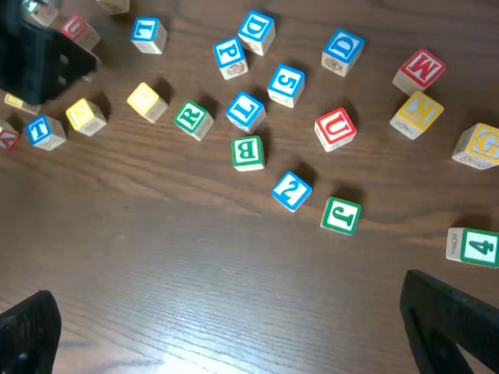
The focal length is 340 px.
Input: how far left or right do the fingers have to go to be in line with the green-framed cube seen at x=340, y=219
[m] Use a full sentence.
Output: To be in line with the green-framed cube seen at x=340, y=219, the fingertips should slide 0.114 m right.
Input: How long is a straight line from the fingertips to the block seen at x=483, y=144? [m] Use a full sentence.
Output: Measured at the fingertips, my distance to the block seen at x=483, y=144 is 0.321 m.
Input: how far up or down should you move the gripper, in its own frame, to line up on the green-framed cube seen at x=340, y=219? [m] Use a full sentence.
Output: In the end effector's frame, the vertical correction needed to align with the green-framed cube seen at x=340, y=219 is 0.091 m down.
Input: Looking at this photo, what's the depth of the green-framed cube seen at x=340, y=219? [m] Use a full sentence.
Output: The camera's distance to the green-framed cube seen at x=340, y=219 comes out to 0.319 m.
